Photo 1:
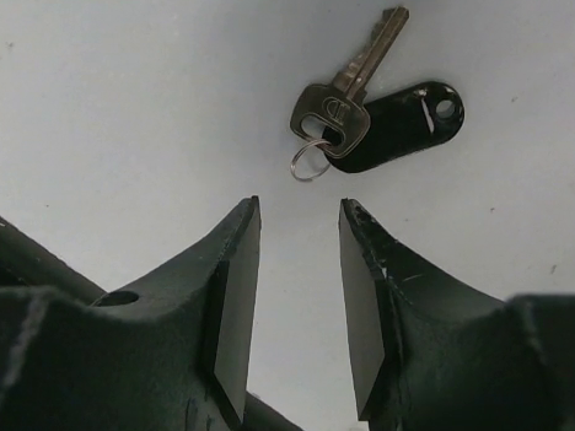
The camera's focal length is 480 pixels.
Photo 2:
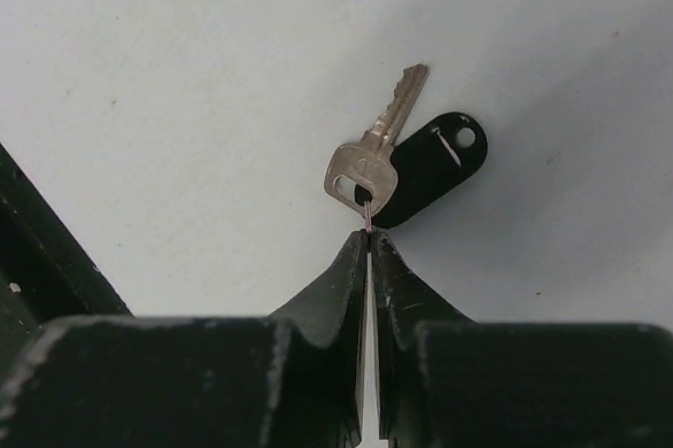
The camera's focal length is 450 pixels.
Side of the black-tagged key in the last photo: right.
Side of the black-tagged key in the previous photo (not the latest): right.
